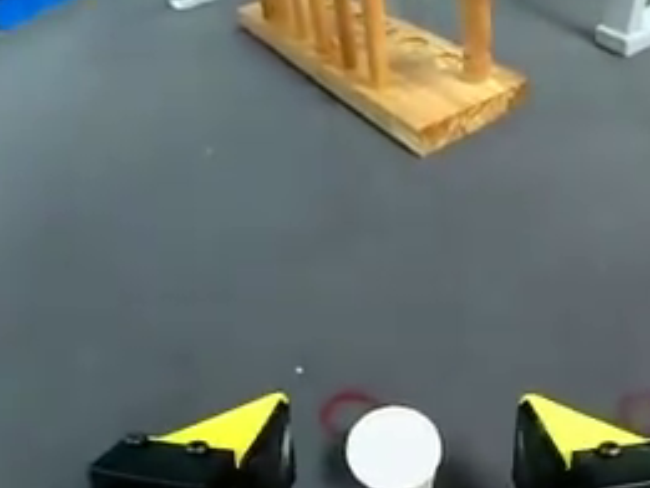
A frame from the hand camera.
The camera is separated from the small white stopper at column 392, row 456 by 11.2 centimeters.
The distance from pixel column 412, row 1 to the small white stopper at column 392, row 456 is 34.8 centimeters.
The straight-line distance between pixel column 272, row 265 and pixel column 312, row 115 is 10.4 centimeters.
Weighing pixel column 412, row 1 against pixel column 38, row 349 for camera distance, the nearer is pixel column 38, row 349.
